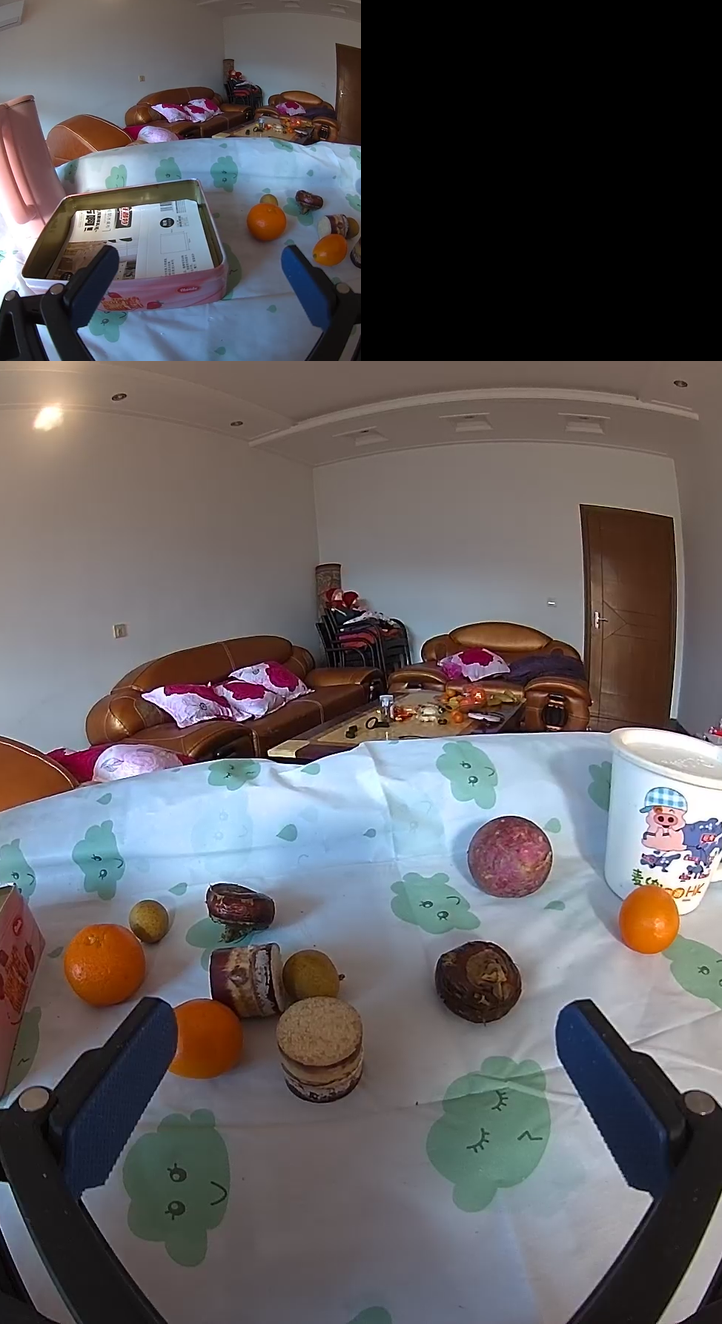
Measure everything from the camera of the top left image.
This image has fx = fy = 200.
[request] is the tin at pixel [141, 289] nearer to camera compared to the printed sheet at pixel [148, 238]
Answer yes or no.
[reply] Yes.
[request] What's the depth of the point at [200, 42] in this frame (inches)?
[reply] 128.1 in.
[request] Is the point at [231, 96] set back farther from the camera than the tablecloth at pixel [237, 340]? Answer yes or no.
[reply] Yes.
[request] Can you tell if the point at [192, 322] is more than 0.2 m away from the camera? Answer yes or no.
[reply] No.
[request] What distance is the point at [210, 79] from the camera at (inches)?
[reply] 146.8 in.
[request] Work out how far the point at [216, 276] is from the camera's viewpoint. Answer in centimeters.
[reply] 12.9 cm.
